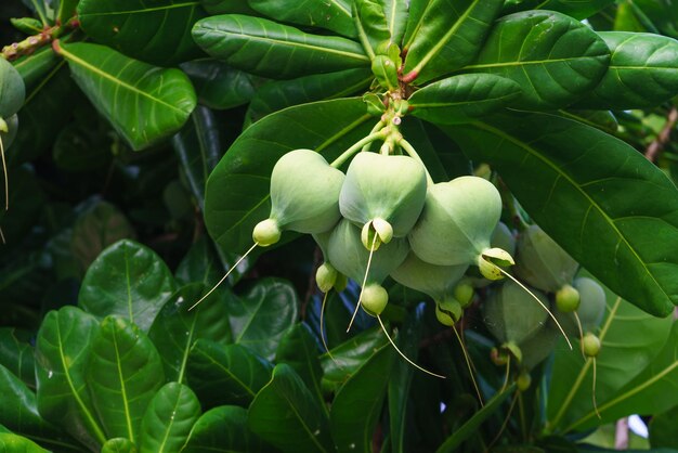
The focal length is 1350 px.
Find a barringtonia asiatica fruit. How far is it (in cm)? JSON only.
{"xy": [301, 196], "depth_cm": 124.5}
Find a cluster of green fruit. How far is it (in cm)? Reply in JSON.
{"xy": [387, 224], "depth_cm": 119.8}
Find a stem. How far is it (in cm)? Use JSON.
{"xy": [357, 147], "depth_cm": 131.2}
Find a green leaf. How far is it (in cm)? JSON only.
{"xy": [275, 47], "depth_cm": 142.8}
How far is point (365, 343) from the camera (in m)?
1.664
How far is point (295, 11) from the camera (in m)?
1.467
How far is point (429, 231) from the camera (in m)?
1.248
